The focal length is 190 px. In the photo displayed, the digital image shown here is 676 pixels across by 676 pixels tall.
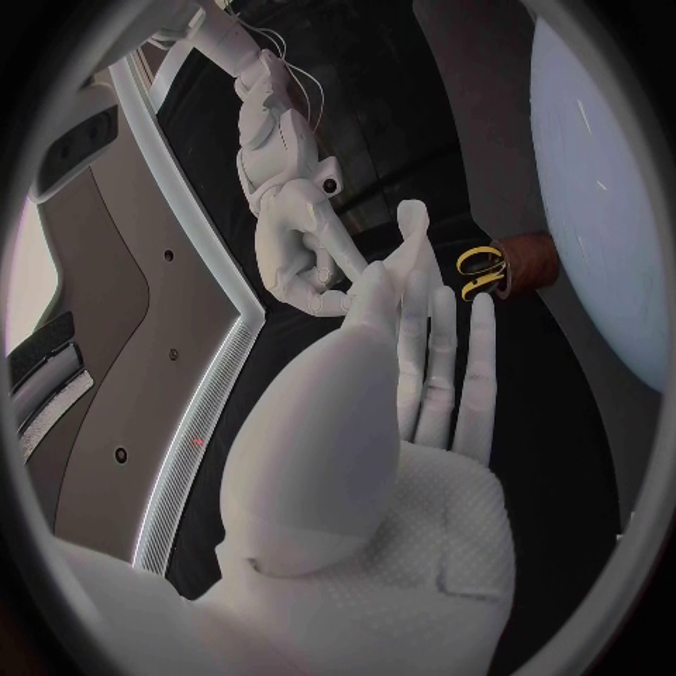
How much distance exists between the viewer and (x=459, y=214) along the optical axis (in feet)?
2.965

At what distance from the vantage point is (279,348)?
4.124 feet

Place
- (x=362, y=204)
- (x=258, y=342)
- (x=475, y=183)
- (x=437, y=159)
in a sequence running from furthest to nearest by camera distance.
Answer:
(x=258, y=342), (x=362, y=204), (x=437, y=159), (x=475, y=183)

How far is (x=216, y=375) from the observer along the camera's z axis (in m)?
1.208

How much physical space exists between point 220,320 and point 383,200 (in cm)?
132.3

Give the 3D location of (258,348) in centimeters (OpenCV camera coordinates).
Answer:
(-64.7, 5.6, 143.3)

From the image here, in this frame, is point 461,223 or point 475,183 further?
point 461,223

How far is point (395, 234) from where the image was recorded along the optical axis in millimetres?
1109

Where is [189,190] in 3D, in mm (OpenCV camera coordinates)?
(-1188, -942, 1051)

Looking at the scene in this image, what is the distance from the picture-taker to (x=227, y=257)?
4.481 ft

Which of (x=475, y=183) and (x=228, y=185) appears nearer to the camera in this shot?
(x=475, y=183)

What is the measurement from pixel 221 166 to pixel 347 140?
2.885 feet

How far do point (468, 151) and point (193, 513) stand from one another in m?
1.808

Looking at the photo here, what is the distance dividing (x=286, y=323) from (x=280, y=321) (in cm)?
9.5

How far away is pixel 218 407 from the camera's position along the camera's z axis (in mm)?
1183

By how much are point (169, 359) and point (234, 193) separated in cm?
100.4

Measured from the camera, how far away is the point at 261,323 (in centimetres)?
162.3

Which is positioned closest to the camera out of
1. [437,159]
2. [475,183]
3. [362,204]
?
[475,183]

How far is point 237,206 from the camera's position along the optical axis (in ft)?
3.754

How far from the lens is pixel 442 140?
0.700 m

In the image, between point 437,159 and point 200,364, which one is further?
point 200,364

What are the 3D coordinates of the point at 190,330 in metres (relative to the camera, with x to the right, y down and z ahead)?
(-1.021, -0.052, 1.072)

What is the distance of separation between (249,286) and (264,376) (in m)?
0.746
